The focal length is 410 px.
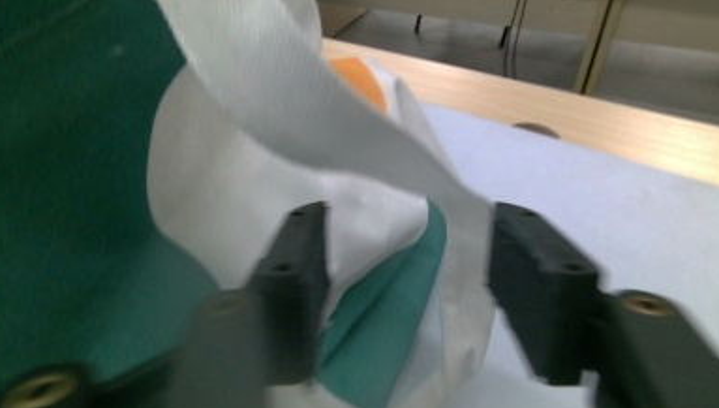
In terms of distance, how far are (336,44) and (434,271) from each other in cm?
35.7

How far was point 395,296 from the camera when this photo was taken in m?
0.204

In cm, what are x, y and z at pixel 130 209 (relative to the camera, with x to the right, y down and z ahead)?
(-5.4, 0.1, 9.7)

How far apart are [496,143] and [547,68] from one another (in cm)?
138.5

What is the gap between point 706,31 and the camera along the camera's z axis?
110.5cm

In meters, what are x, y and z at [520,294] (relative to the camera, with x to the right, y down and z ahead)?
(0.033, 0.018, 0.082)

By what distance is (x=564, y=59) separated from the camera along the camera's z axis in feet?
4.968

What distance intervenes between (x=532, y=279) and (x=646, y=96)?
1.629 meters

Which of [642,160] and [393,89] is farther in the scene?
[642,160]

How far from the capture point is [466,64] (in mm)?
1571

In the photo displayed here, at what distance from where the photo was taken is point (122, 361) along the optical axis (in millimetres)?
95

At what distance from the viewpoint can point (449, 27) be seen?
1.801m

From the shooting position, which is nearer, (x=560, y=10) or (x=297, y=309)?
(x=297, y=309)

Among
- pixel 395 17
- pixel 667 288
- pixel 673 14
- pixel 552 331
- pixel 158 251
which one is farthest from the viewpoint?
pixel 395 17

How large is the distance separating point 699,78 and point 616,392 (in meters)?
1.815

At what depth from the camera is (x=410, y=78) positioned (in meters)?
0.417

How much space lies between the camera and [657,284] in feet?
0.699

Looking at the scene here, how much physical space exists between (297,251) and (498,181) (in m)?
0.230

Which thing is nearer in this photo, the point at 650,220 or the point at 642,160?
the point at 650,220

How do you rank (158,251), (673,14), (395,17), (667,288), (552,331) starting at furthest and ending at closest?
(395,17)
(673,14)
(667,288)
(158,251)
(552,331)

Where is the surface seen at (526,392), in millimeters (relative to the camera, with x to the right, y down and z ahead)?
(78, 87, 185)

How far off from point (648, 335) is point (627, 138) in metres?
0.330

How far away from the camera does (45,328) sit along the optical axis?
8.5cm
